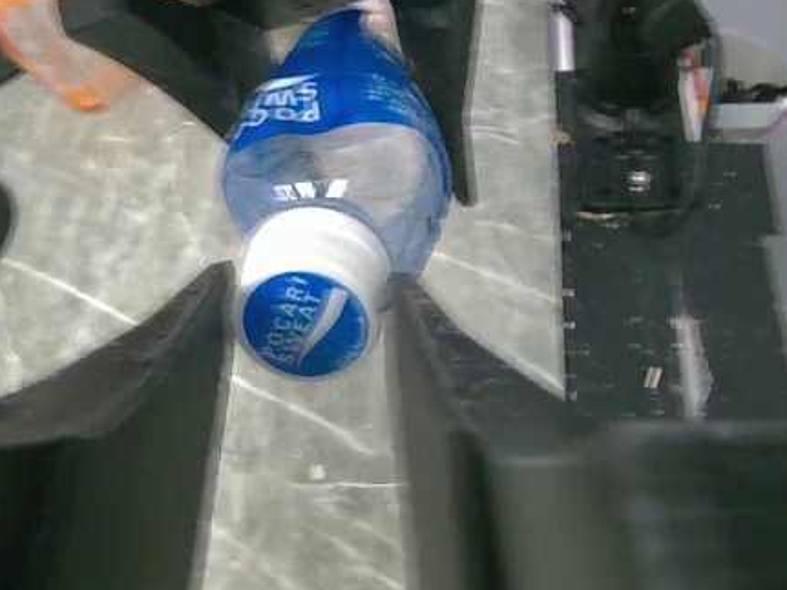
<question>The white cap at pixel column 316, row 269 or the bottle at pixel column 336, row 178: which is wider in real life?
a) the white cap b) the bottle</question>
<answer>b</answer>
<question>When the bottle at pixel column 336, row 178 is moved to the white cap at pixel column 316, row 269, is the motion up or down in the image?
a) down b) up</question>
<answer>a</answer>
